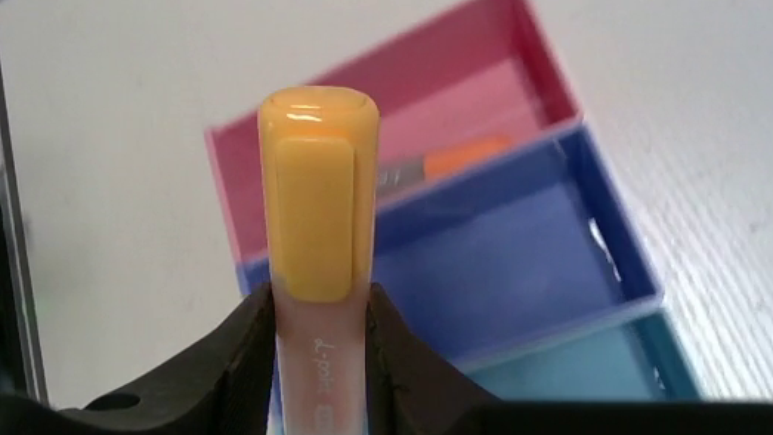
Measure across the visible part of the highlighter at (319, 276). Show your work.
Actual span ≈ 2.2 cm
Edge pixels: (271, 276), (368, 276)
Span in the image = 368 - 271 = 97 px
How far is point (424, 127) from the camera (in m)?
0.322
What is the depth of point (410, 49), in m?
0.274
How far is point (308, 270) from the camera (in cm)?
12.6
